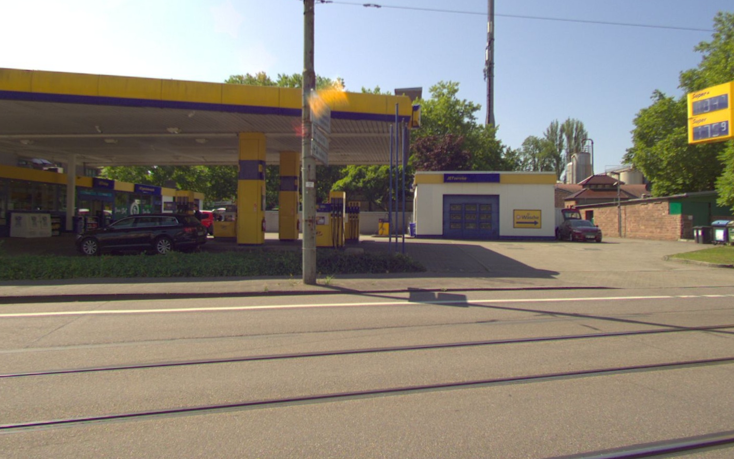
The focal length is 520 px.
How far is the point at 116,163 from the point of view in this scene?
3199 cm

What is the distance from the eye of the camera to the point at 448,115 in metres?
55.2

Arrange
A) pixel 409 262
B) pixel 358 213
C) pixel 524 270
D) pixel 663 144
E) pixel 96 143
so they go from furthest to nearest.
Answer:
pixel 663 144, pixel 358 213, pixel 96 143, pixel 524 270, pixel 409 262

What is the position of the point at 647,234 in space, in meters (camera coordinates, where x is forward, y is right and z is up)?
(42.10, 22.24, -0.31)

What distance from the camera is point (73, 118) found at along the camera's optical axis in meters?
17.8

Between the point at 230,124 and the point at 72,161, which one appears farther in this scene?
the point at 72,161

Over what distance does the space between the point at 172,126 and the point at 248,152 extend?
3.03 meters

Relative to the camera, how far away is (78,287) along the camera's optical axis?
35.3 feet

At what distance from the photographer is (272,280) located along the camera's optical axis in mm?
12172

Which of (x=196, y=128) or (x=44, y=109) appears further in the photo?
(x=196, y=128)

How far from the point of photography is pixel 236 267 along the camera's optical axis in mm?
13672

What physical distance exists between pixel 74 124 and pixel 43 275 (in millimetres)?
8747

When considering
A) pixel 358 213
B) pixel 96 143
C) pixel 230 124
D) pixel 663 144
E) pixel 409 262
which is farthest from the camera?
pixel 663 144

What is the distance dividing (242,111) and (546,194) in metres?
24.7

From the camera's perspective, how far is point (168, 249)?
49.2 feet

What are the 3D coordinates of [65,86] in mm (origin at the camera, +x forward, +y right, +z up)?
(14682, -8894, 4081)

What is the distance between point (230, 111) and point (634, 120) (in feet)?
133

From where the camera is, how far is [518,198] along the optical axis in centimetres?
3504

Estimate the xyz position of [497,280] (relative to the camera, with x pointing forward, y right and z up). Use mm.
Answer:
(13213, 3248, -1228)

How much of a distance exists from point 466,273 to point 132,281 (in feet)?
28.0

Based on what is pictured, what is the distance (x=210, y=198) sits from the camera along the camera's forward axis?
57710mm

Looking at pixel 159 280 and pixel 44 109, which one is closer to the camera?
pixel 159 280

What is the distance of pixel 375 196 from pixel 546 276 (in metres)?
33.9
